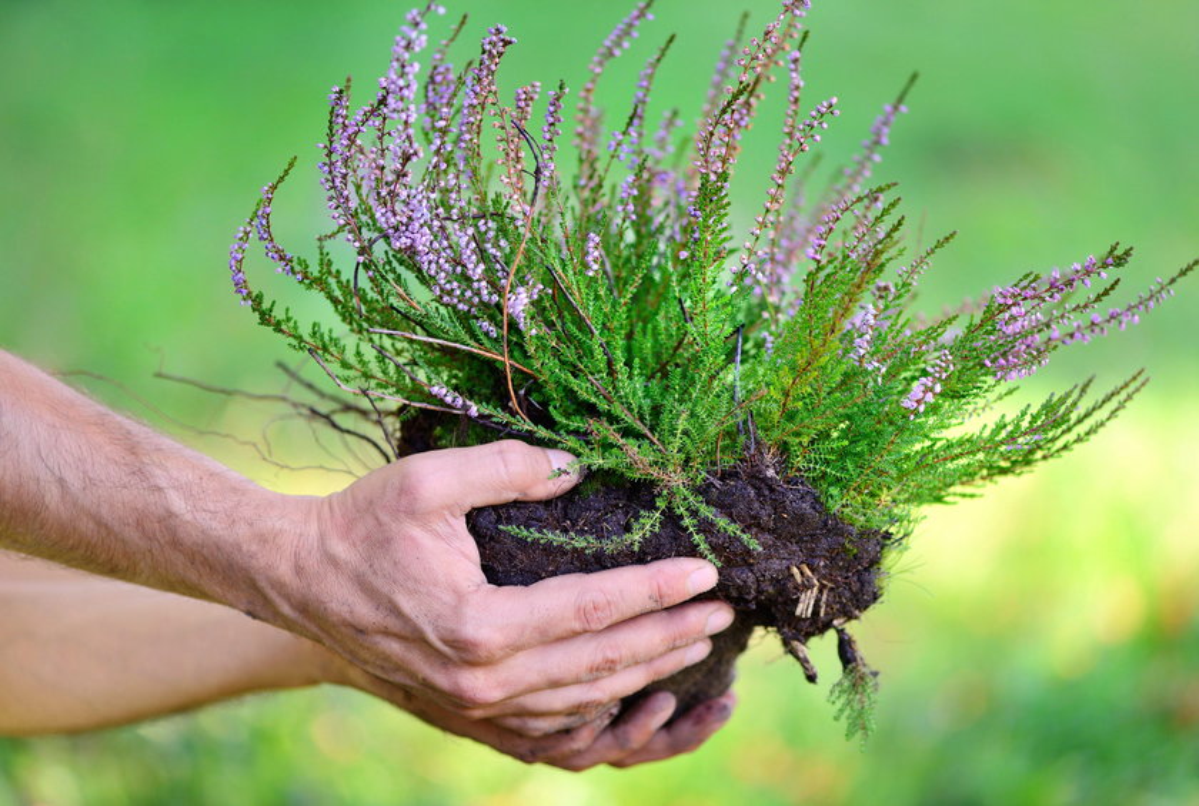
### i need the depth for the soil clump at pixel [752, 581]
~61.7 cm

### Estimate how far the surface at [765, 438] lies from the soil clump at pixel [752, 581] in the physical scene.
~5.6 cm

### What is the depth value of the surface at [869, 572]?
~63.2 cm

